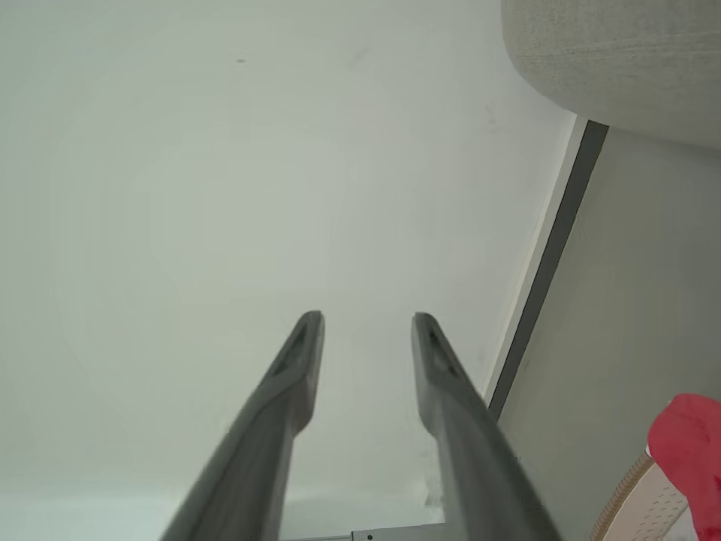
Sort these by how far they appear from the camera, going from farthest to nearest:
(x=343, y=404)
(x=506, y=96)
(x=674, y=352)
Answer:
(x=343, y=404) → (x=506, y=96) → (x=674, y=352)

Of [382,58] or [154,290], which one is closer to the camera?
[382,58]

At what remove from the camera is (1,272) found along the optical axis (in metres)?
0.62

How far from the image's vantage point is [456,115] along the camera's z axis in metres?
0.59

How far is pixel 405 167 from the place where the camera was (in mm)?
620

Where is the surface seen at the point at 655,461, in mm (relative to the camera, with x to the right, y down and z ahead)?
(296, 192, 337)

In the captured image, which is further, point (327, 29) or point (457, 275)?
point (457, 275)

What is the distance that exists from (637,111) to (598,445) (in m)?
0.59

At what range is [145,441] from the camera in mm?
838

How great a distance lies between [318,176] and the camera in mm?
613

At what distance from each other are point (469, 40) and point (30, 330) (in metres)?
0.90

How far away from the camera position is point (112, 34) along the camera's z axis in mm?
502

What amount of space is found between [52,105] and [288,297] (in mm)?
444

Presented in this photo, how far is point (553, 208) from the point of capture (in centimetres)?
66.7

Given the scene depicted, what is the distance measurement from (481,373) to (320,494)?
0.59 meters

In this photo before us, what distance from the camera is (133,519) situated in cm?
96.6

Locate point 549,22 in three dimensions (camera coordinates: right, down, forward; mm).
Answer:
(130, -171, 257)

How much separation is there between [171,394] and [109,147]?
501mm

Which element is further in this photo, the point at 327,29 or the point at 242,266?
the point at 242,266

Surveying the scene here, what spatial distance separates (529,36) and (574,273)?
519 millimetres

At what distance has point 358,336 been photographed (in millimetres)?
766

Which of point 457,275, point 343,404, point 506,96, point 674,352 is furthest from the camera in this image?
point 343,404

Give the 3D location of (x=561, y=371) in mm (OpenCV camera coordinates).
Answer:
(401, 202, 707)
